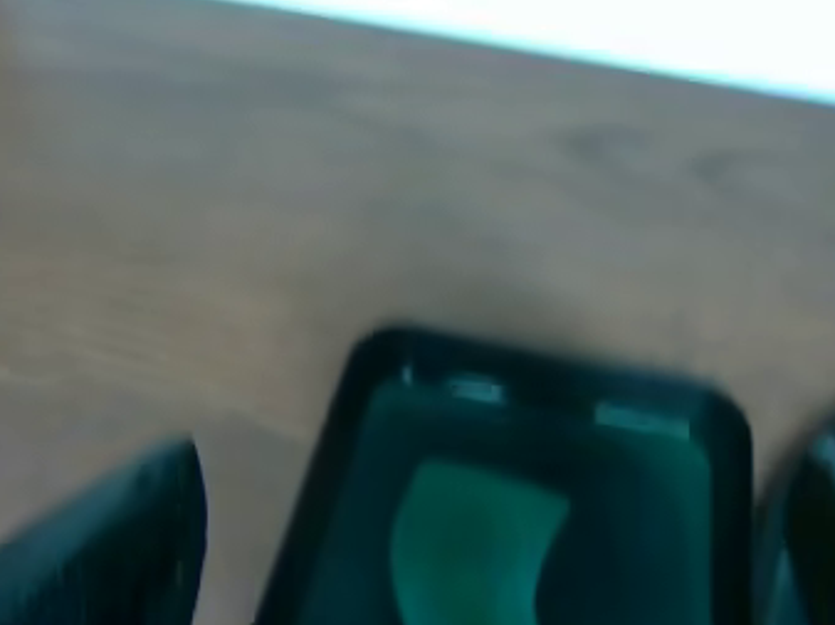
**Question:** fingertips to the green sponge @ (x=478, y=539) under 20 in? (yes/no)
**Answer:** yes

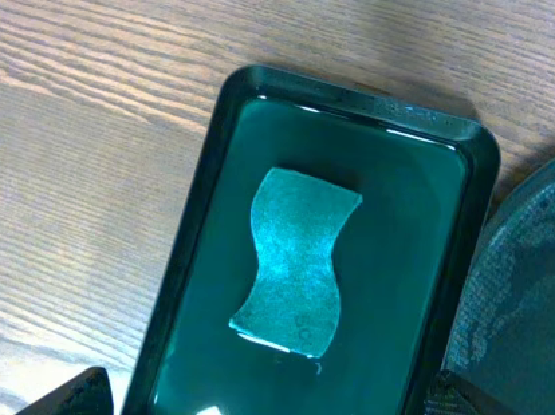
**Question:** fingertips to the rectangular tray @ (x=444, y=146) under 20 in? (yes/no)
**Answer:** yes

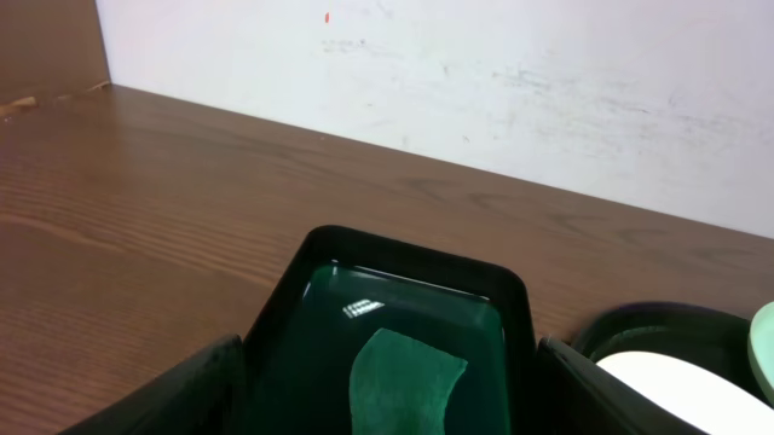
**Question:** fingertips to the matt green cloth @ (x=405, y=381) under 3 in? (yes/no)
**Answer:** no

